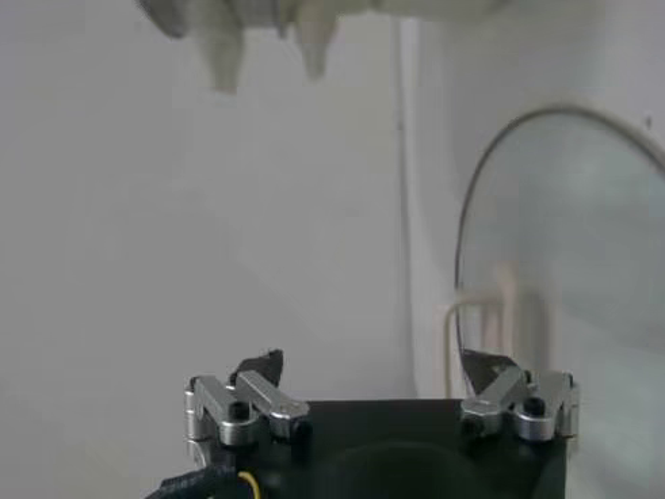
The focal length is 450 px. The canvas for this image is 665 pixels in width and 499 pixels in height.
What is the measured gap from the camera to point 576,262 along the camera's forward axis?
9.06 inches

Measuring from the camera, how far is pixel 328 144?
0.58 meters

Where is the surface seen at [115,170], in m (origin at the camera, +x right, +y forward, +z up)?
(-0.276, 0.578, 0.101)

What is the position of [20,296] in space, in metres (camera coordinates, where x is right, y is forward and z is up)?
(-0.416, 0.605, -0.063)

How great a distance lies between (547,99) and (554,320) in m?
0.13

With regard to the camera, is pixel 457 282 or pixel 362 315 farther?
pixel 362 315

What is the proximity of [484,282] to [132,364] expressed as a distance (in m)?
0.51

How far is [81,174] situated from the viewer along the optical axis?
22.72 inches

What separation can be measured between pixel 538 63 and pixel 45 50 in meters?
0.57

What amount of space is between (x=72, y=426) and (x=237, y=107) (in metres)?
0.51

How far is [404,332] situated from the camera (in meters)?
0.64

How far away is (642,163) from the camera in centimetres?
18.0

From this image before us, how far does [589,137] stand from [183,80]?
1.613 feet

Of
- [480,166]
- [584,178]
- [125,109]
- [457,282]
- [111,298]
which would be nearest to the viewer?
[584,178]

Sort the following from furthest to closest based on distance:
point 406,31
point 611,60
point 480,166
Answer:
point 406,31
point 480,166
point 611,60

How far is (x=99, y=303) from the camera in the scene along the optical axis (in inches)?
24.07

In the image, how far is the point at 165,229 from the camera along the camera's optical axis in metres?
0.60

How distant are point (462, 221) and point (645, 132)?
0.688 feet

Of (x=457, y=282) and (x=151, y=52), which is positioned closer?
(x=457, y=282)

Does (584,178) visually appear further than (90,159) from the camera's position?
No

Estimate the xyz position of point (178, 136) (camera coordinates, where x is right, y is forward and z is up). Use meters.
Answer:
(-0.196, 0.573, 0.143)

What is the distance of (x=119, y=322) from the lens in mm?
618

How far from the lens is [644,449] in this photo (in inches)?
7.49
